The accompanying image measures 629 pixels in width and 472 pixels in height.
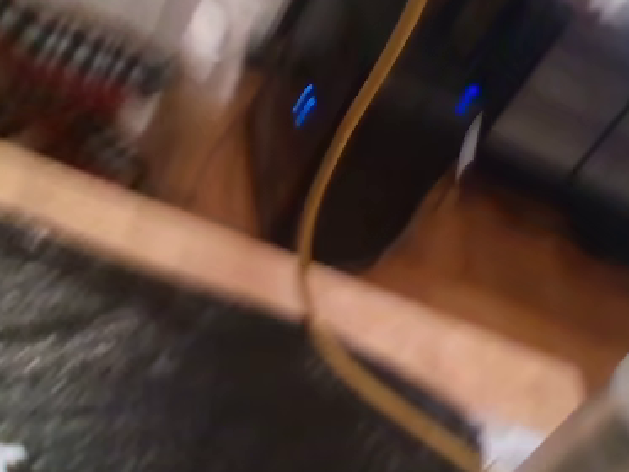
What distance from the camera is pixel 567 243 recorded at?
8.508ft

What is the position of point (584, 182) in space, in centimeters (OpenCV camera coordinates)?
(69.6, -13.7, 262.4)

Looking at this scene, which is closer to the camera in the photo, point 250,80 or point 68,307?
point 68,307

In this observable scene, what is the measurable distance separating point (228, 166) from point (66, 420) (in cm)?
164.4

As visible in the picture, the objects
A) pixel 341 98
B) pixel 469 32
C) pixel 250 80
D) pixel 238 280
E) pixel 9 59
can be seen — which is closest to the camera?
pixel 238 280

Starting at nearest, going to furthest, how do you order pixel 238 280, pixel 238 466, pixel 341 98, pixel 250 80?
pixel 238 466
pixel 238 280
pixel 341 98
pixel 250 80

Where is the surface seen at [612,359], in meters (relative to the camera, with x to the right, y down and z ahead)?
(0.672, 0.279, 2.312)

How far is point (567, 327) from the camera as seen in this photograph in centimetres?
231.6

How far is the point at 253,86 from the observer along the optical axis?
2.437m

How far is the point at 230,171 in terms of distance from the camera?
7.113 ft

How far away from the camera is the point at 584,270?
2537 mm

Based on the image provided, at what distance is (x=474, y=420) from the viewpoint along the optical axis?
30.94 inches

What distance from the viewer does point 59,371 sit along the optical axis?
573 mm

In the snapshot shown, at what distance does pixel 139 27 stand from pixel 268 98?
105.7 centimetres

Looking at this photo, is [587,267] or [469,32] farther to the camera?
[587,267]

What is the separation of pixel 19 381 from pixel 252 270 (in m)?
0.297

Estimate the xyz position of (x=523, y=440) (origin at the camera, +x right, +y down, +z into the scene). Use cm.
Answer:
(16.6, 16.2, 82.0)

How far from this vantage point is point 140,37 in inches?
47.52

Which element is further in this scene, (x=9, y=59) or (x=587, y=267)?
(x=587, y=267)

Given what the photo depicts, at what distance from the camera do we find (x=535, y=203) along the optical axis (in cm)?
266.7

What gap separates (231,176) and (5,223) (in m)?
1.537

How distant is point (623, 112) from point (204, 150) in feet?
3.354

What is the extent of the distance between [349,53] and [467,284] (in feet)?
2.141
